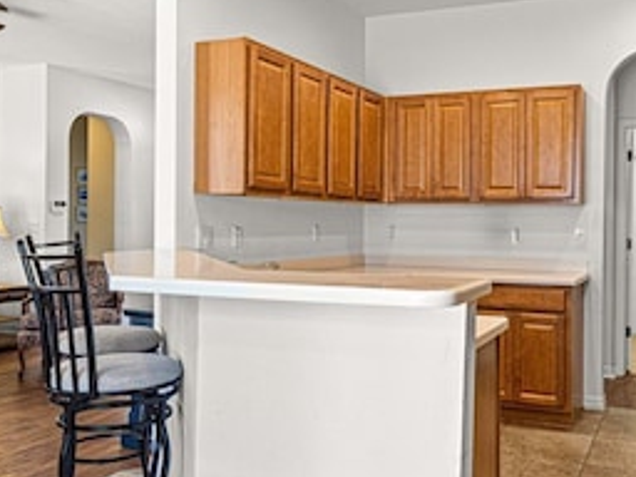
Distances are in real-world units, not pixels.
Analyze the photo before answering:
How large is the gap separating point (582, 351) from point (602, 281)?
1.77 feet

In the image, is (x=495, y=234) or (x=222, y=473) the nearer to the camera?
(x=222, y=473)

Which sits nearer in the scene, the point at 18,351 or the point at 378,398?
the point at 378,398

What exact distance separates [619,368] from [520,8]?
2928 millimetres

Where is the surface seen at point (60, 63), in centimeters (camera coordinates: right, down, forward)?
(-254, -176, 766)

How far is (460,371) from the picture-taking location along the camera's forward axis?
1.86 m

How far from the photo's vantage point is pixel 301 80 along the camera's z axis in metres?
4.23

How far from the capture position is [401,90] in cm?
561

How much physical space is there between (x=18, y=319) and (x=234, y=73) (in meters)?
4.50

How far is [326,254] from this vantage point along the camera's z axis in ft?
17.4

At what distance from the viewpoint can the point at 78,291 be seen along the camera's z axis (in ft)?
7.35

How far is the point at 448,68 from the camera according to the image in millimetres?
5412

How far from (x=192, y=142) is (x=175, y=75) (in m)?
0.35

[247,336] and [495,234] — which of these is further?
[495,234]

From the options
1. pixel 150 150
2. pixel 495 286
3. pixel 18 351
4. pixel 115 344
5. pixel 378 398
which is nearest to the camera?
pixel 378 398

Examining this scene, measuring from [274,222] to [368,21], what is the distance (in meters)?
2.05

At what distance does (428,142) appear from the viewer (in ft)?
17.3

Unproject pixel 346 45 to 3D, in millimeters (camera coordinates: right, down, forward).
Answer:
(223, -1422, 5434)

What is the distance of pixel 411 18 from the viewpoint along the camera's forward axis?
5548 mm

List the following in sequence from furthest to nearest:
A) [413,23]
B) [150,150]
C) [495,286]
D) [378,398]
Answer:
[150,150]
[413,23]
[495,286]
[378,398]

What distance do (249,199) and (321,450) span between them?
2.40 meters

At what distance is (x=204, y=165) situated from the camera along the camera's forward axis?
3782mm

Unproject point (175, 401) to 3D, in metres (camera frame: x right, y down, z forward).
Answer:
(-0.48, 0.55, 2.62)
